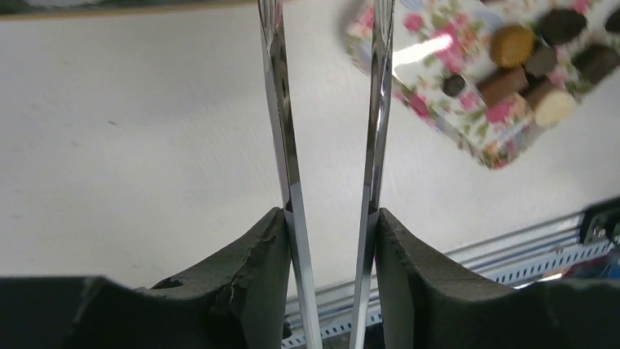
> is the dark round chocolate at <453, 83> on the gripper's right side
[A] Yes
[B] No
A
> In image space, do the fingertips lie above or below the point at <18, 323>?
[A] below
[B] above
B
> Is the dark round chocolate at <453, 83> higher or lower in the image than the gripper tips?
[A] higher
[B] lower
A
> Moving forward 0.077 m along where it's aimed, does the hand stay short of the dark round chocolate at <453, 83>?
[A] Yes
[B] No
A
